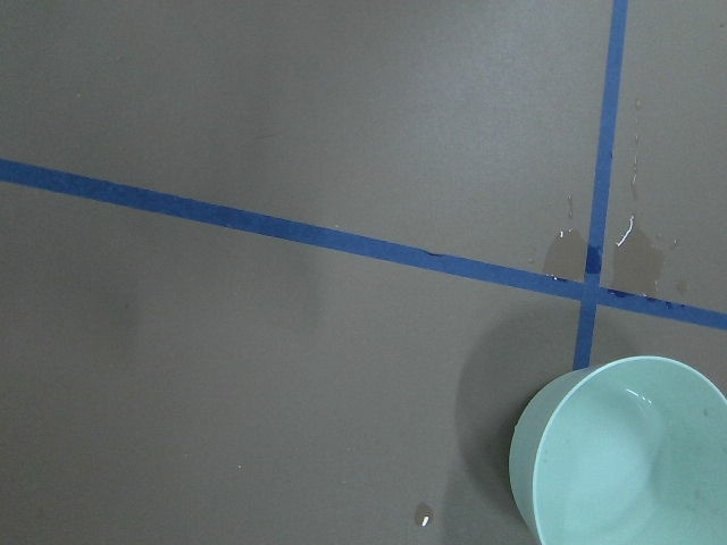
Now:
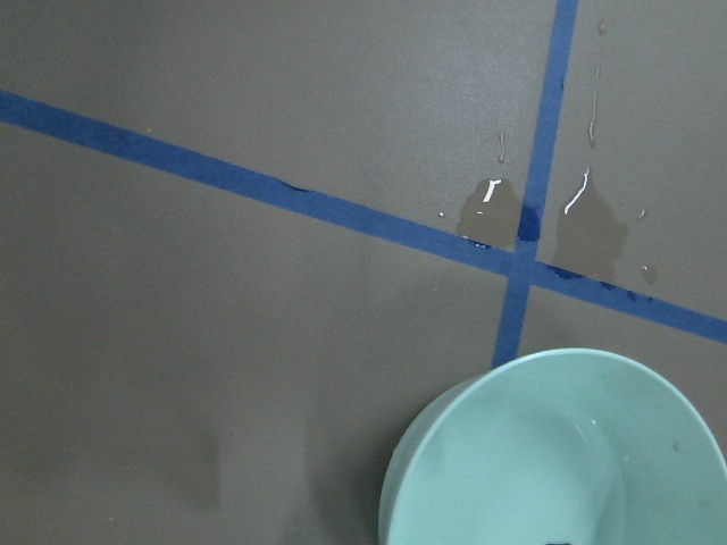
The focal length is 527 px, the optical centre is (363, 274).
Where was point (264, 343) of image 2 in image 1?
[422, 362]
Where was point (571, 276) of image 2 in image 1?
[625, 295]
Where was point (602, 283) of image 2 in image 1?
[647, 298]
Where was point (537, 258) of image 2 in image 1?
[600, 284]
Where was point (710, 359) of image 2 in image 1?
out of view
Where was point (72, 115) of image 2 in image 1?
[287, 222]
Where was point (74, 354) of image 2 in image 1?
[308, 380]
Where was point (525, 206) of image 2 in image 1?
[589, 247]
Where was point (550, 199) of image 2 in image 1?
[606, 240]
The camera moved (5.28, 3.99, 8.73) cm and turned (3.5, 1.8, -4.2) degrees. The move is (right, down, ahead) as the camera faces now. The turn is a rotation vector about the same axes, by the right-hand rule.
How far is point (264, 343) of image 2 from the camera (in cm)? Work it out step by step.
In image 1: (422, 362)
Lens distortion: small
Corrected for the turn = (422, 362) rotated by (-3.5, -1.8, 4.2) degrees = (398, 399)
Parallax in x = 398 - 264 = 134 px
Pixels from centre = 398 - 363 = 35 px
Depth = (focal length * move right - pixels from centre * move ahead) / parallax = (527 * 5.28 - 35 * 8.73) / 134 = (2782.56 - 305.55) / 134 = 2477.01 / 134 = 18.5 cm
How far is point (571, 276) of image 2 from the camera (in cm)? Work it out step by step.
In image 1: (625, 295)
Lens distortion: small
Corrected for the turn = (625, 295) rotated by (-3.5, -1.8, 4.2) degrees = (603, 345)
Parallax in y = 345 - 276 = 69 px
Pixels from centre = 345 - 274 = 71 px
Depth = (focal length * move down - pixels from centre * move ahead) / parallax = (527 * 3.99 - 71 * 8.73) / 69 = (2102.73 - 619.83) / 69 = 1482.9 / 69 = 21.5 cm
